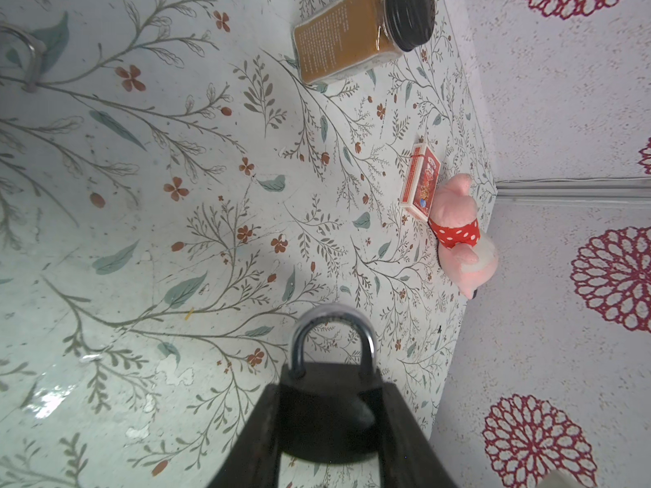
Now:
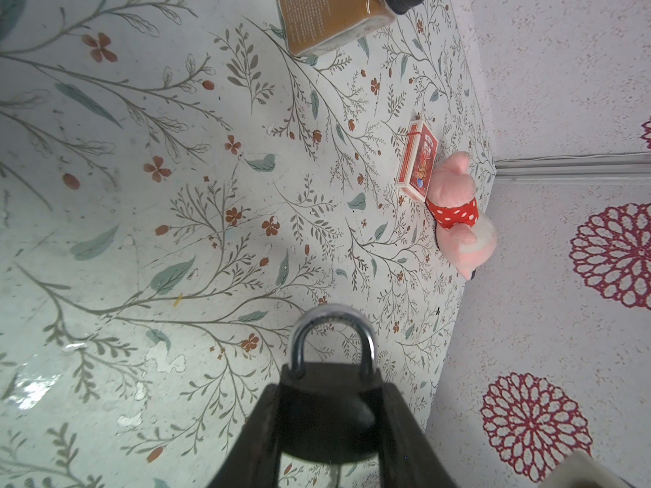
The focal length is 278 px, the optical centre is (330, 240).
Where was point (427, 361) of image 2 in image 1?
[429, 380]
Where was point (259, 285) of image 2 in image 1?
[266, 301]
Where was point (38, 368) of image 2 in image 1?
[56, 378]
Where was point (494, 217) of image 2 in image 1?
[495, 237]
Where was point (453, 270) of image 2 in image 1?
[454, 289]
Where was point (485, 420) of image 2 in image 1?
[487, 442]
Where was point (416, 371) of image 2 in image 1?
[417, 390]
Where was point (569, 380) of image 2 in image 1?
[572, 404]
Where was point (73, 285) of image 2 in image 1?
[93, 297]
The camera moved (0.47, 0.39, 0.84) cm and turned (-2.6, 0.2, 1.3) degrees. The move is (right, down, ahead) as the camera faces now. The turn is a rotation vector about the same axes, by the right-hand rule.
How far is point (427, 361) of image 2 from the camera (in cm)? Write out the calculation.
Match in image 1: (429, 380)
Lens distortion: small, but non-square pixels can throw off triangulation
Depth by eye ≈ 53.7 cm
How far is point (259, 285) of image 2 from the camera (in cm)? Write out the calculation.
Match in image 1: (266, 301)
Lens distortion: small
With the camera's turn undone = (266, 301) rotated by (2.6, -0.2, -1.3) degrees = (267, 289)
Shift in x = 267 - 259 = 8 px, too small to triangulate
Depth by eye ≈ 24.0 cm
